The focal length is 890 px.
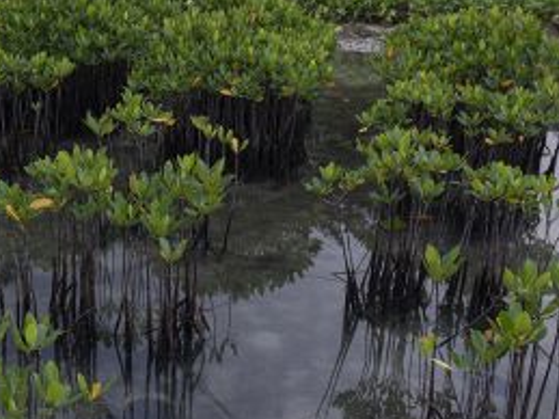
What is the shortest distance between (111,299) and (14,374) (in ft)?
7.70

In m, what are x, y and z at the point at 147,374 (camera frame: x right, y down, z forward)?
(-0.78, 0.97, 5.26)

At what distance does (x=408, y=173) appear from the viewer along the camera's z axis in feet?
20.5

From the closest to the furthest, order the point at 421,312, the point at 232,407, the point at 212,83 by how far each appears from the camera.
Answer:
the point at 232,407
the point at 421,312
the point at 212,83

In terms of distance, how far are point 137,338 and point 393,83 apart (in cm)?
403

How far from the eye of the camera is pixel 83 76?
9.34 metres

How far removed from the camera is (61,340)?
215 inches

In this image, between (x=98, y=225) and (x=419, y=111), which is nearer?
(x=98, y=225)

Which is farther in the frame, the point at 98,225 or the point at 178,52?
the point at 178,52

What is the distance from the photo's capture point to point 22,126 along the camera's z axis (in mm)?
8619

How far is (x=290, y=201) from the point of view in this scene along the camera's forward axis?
818 cm

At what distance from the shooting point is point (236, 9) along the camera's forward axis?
953 cm

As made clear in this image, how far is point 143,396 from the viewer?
16.7 ft

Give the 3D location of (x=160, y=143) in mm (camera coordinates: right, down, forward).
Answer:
(-1127, -624, 8386)

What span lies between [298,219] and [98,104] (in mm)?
3035

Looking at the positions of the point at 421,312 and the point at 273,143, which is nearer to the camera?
the point at 421,312

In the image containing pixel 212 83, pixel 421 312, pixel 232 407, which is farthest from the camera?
pixel 212 83

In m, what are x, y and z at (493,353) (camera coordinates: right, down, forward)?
(0.90, 0.62, 4.14)

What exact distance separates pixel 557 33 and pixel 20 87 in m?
9.95

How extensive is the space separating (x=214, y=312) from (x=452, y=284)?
5.32 feet

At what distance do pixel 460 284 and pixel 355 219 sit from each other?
5.62 feet

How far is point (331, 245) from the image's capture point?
24.3ft

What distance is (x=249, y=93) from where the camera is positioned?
797 centimetres
